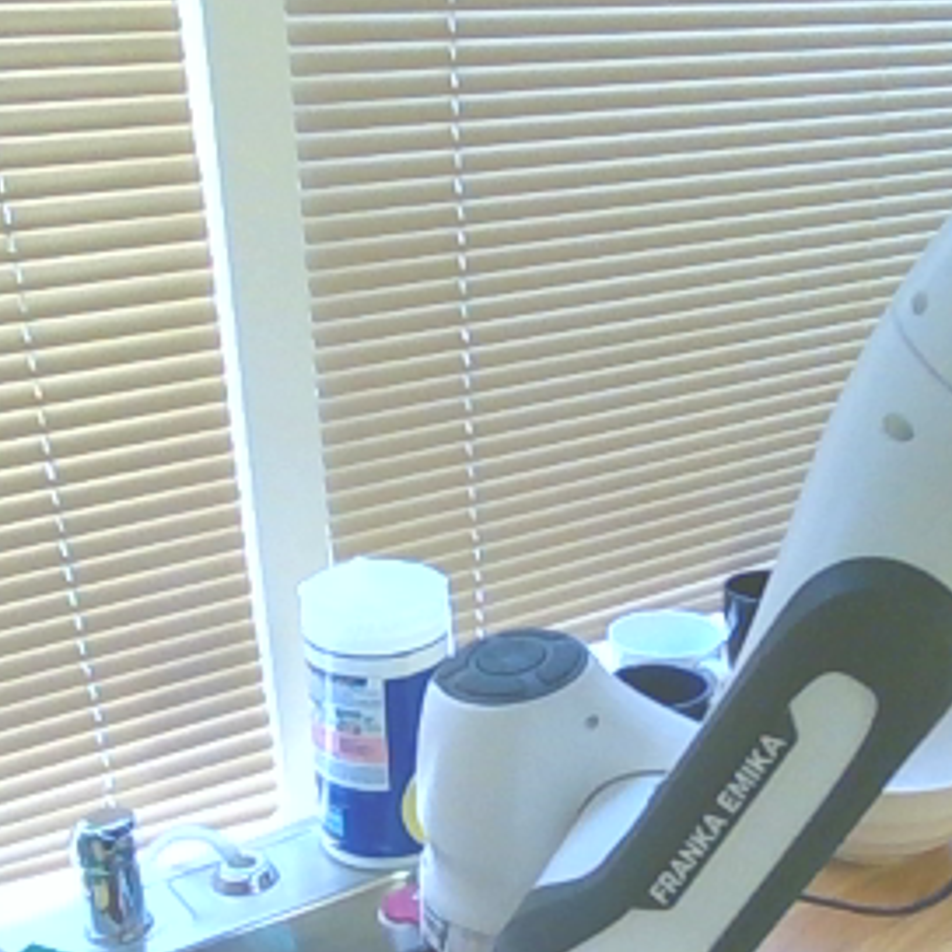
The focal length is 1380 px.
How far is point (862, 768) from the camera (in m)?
0.45
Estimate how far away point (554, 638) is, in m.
0.62
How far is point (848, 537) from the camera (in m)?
0.45
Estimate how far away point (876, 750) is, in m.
0.45
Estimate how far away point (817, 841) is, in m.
0.47
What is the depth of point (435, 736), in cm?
61.2
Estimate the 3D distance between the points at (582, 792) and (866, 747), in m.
0.18
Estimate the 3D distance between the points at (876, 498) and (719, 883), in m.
0.14
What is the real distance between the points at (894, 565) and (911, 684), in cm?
3.8
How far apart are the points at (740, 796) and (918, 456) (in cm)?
12.5
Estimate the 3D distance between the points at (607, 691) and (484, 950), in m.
0.14
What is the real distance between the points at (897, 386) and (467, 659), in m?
0.24
